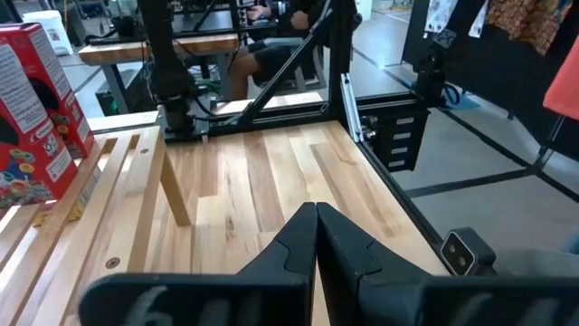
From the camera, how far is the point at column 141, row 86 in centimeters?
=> about 201.2 centimeters
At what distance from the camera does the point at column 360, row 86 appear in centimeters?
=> about 308.8 centimeters
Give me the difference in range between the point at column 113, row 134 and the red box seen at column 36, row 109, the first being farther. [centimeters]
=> about 11.2 centimeters
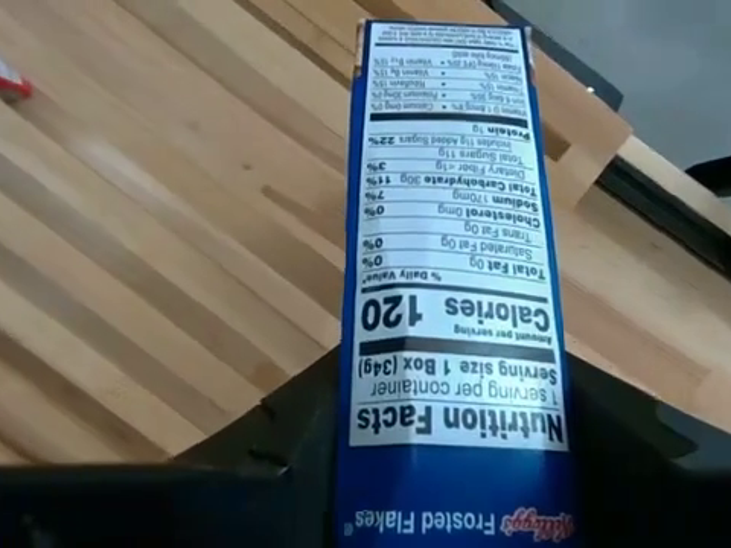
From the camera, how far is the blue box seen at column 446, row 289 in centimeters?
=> about 8.0 centimeters
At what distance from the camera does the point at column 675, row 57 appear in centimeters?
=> about 109.2 centimeters
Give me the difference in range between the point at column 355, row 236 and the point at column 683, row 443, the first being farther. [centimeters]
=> about 2.7 centimeters
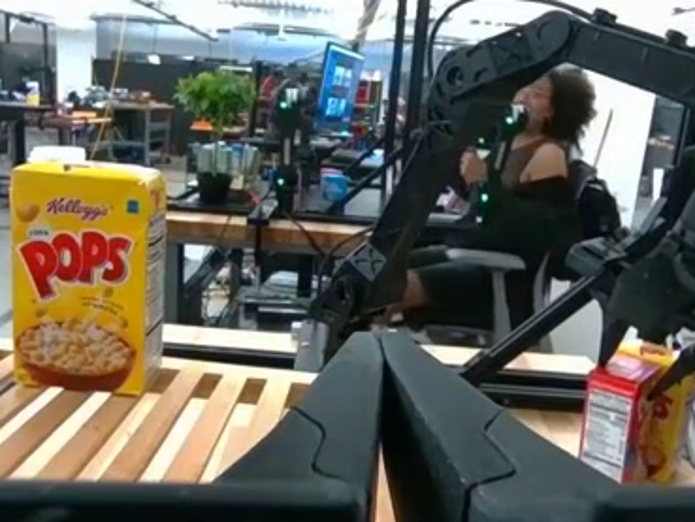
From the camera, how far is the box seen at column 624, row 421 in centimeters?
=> about 54.5 centimeters
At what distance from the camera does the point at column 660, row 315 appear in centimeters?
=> about 49.3 centimeters
